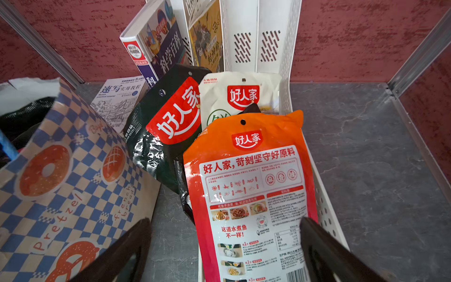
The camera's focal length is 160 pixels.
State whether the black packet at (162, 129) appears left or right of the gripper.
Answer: left
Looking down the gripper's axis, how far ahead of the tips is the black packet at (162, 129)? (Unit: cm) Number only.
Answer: 14.0
